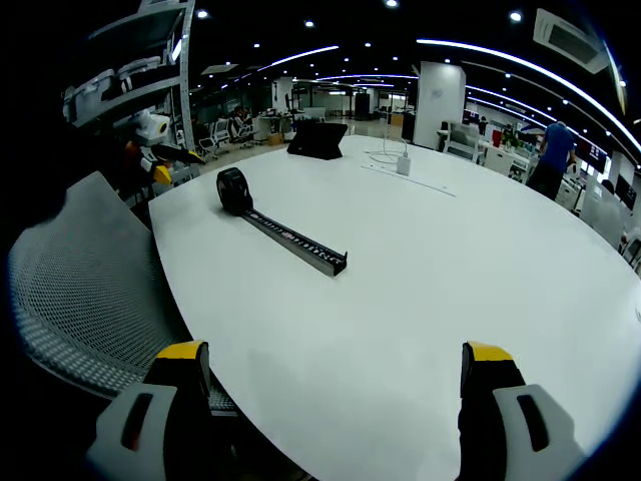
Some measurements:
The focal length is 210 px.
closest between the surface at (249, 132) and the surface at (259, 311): the surface at (259, 311)
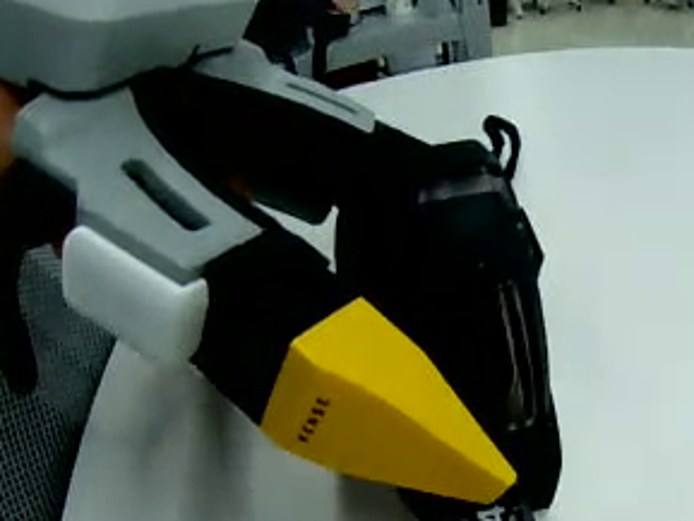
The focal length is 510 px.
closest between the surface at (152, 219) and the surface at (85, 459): the surface at (152, 219)
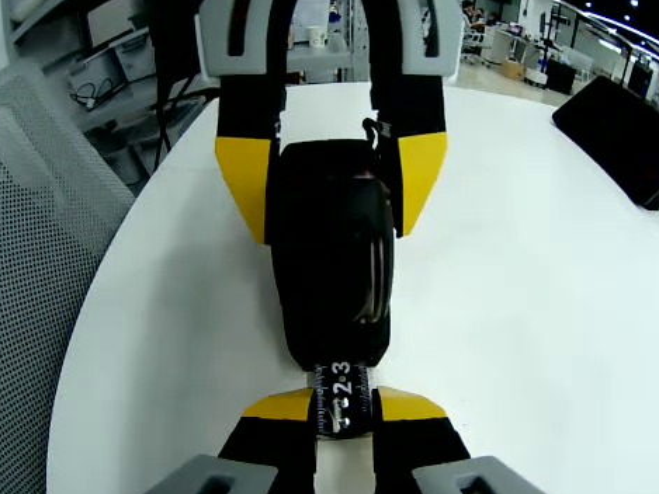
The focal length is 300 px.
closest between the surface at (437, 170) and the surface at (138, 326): the surface at (437, 170)
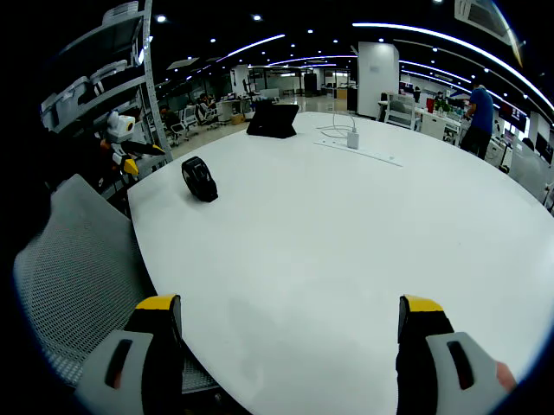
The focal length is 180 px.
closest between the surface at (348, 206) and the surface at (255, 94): the surface at (348, 206)
